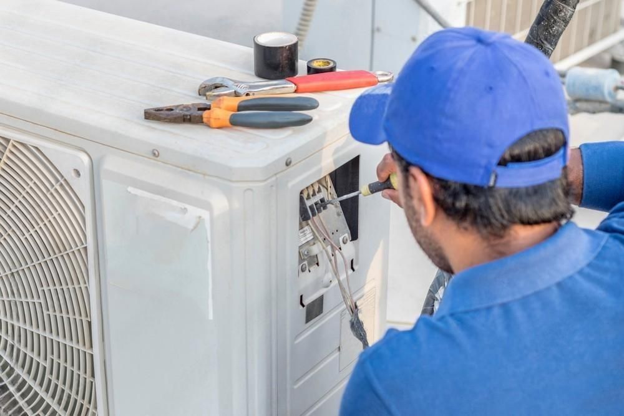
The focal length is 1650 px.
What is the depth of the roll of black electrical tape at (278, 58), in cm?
225.3
